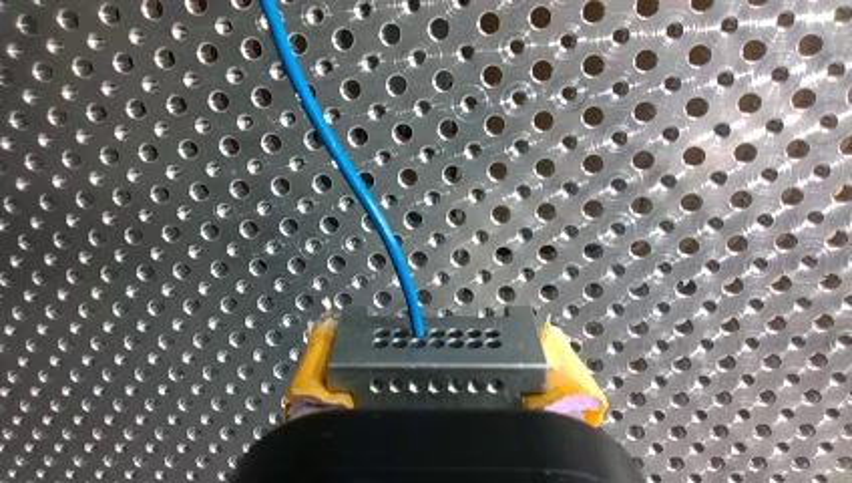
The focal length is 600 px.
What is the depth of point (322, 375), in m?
0.126
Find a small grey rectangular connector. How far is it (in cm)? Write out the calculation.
Pixel: (475, 367)
Edges: (330, 358), (545, 358)
Size in the image = 545 - 330 = 215 px
Actual size ≈ 4.3 cm
Distance = focal length × actual size / size in the image = 600 × 4.3 / 215 = 12.0 cm
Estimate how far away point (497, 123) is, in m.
0.259
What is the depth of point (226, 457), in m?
0.349
